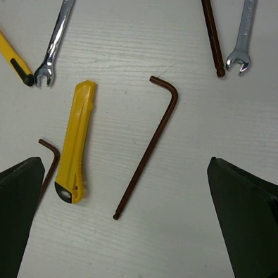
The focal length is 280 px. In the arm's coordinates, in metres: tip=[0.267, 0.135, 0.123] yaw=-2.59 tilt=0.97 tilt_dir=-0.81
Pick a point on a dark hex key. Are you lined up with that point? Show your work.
Dark hex key: at (150, 146)
Where the gripper would land if it went straight down: (163, 156)
Gap right in the image: about -0.010 m
Gap up in the image: about 0.010 m
Image right, in the arm's axes = (cos(yaw), sin(yaw)) = (cos(-2.59), sin(-2.59)) = (-0.852, -0.524)
Image up, in the arm's axes = (-sin(yaw), cos(yaw)) = (0.524, -0.852)
Move = gap right * image right + gap up * image up = -0.010 * (-0.852, -0.524) + 0.010 * (0.524, -0.852) = (0.014, -0.003) m
Target = tip + move = (0.267, 0.135) + (0.014, -0.003) = (0.281, 0.132) m
Length of the move = sqrt(0.014^2 + (-0.003)^2) = 0.014 m
Lined up (within 0.02 m)? 0.014 < 0.02, so yes
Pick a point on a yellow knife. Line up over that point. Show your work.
Yellow knife: at (77, 141)
Where the gripper would land if it went straight down: (163, 156)
Gap right in the image: about -0.086 m
Gap up in the image: about 0.015 m
Image right, in the arm's axes = (cos(yaw), sin(yaw)) = (cos(-2.59), sin(-2.59)) = (-0.852, -0.524)
Image up, in the arm's axes = (-sin(yaw), cos(yaw)) = (0.524, -0.852)
Move = gap right * image right + gap up * image up = -0.086 * (-0.852, -0.524) + 0.015 * (0.524, -0.852) = (0.081, 0.032) m
Target = tip + move = (0.267, 0.135) + (0.081, 0.032) = (0.348, 0.167) m
Length of the move = sqrt(0.081^2 + 0.032^2) = 0.087 m
Lined up to begin with (within 0.02 m)? 0.087 >= 0.02, so no
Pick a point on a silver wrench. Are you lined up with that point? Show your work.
Silver wrench: at (62, 24)
Where the gripper would land if it went straight down: (163, 156)
Gap right in the image: about -0.108 m
Gap up in the image: about 0.146 m
Image right, in the arm's axes = (cos(yaw), sin(yaw)) = (cos(-2.59), sin(-2.59)) = (-0.852, -0.524)
Image up, in the arm's axes = (-sin(yaw), cos(yaw)) = (0.524, -0.852)
Move = gap right * image right + gap up * image up = -0.108 * (-0.852, -0.524) + 0.146 * (0.524, -0.852) = (0.169, -0.068) m
Target = tip + move = (0.267, 0.135) + (0.169, -0.068) = (0.436, 0.067) m
Length of the move = sqrt(0.169^2 + (-0.068)^2) = 0.182 m
Lined up (within 0.02 m)? 0.182 >= 0.02, so no
